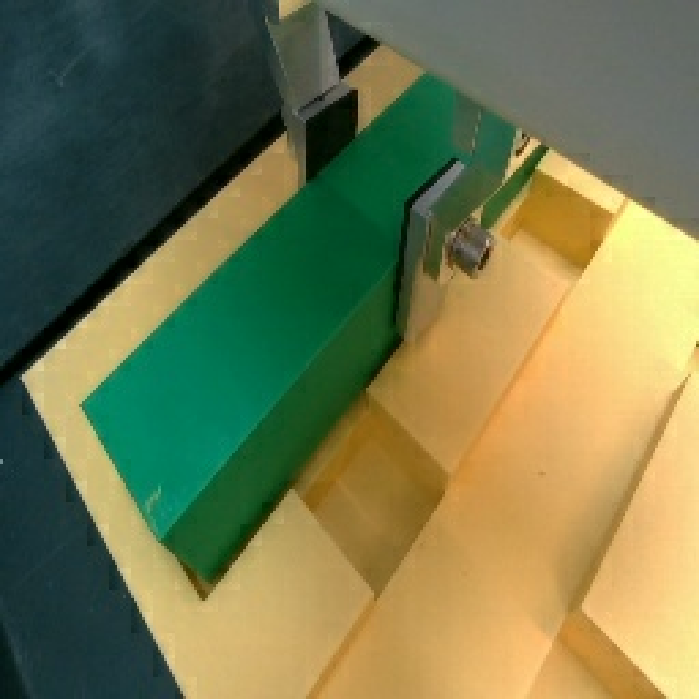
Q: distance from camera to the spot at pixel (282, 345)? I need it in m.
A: That's 0.108 meters.
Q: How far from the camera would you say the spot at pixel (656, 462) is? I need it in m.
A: It's about 0.120 meters away.
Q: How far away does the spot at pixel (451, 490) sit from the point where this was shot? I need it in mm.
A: The camera is 131 millimeters from the spot at pixel (451, 490).
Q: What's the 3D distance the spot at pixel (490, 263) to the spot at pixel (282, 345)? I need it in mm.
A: Straight line: 87 millimeters.
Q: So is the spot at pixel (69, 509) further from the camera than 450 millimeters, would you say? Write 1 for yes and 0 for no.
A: 0
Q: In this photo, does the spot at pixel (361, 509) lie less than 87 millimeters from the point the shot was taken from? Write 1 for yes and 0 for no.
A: 0
